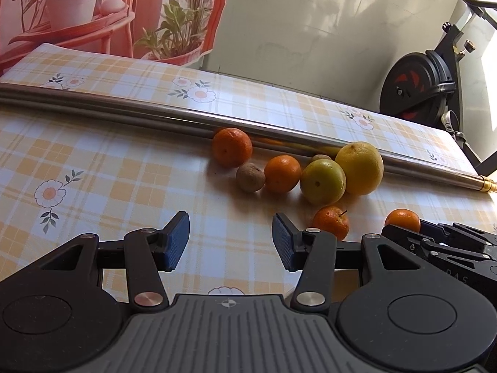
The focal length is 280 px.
Q: Estimate how far the long metal pipe at (x=113, y=109) lies from the orange at (x=231, y=144) in the physical scene.
a: 0.131 m b: 0.079 m c: 0.217 m
A: a
Q: Estimate how far the lemon at (x=360, y=160) lies from the kiwi at (x=249, y=176) in the physical scene.
a: 0.113 m b: 0.071 m
A: a
Q: check: width of the kiwi at (x=249, y=176) < 0.01 m?
a: No b: Yes
A: a
